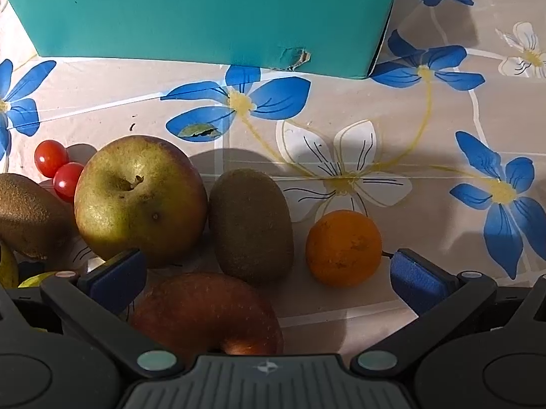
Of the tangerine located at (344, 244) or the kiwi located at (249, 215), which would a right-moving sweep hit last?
the tangerine
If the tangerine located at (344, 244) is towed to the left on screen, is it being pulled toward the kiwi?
yes
